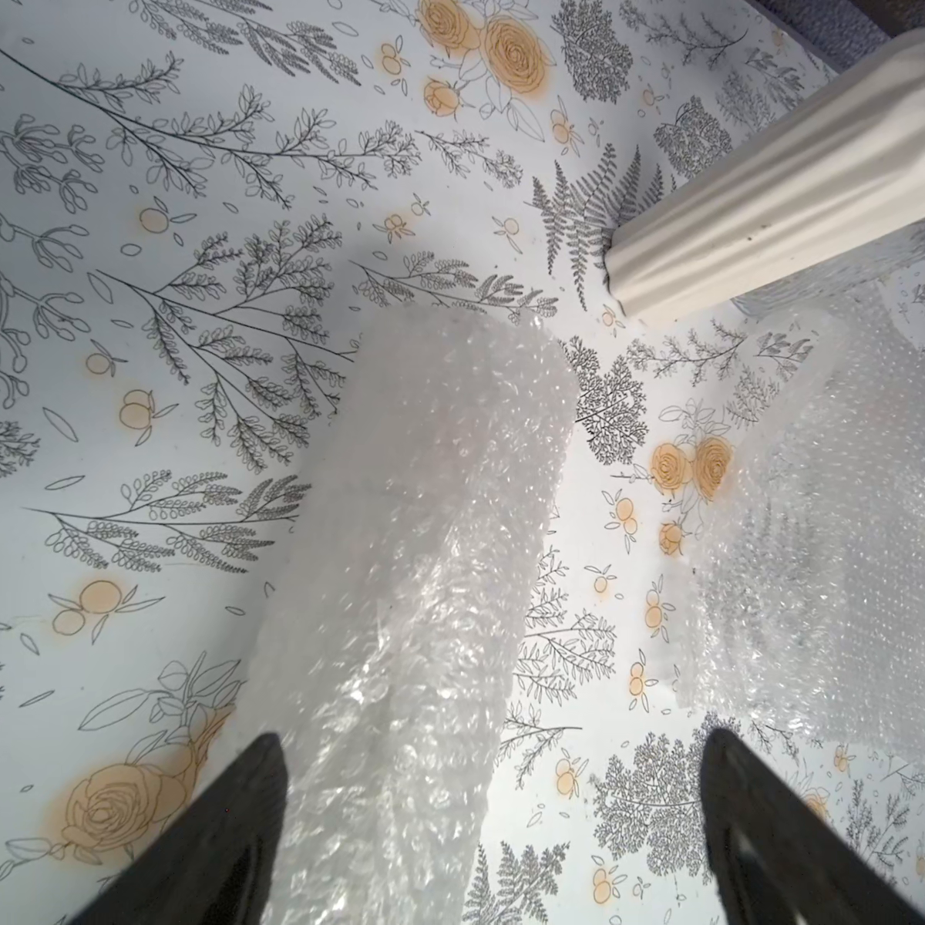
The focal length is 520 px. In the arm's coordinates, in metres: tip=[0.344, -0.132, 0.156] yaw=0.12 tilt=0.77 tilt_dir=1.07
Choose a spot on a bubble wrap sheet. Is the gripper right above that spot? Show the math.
Bubble wrap sheet: pixel (882, 541)
Going straight down, the gripper lands at: (378, 674)
Offset right in the image ≈ 0.431 m
Offset up in the image ≈ 0.031 m
Image right, in the arm's axes = (cos(yaw), sin(yaw)) = (cos(0.12), sin(0.12)) = (0.993, 0.120)
Image up, in the arm's axes = (-sin(yaw), cos(yaw)) = (-0.120, 0.993)
Move = offset right × image right + offset up × image up = 0.431 × (0.993, 0.120) + 0.031 × (-0.120, 0.993) = (0.424, 0.083) m
Target = tip + move = (0.344, -0.132) + (0.424, 0.083) = (0.768, -0.049) m
Length of the move = √(0.424² + 0.083²) = 0.432 m
Lined up (within 0.02 m)? 0.432 ≥ 0.02, so no
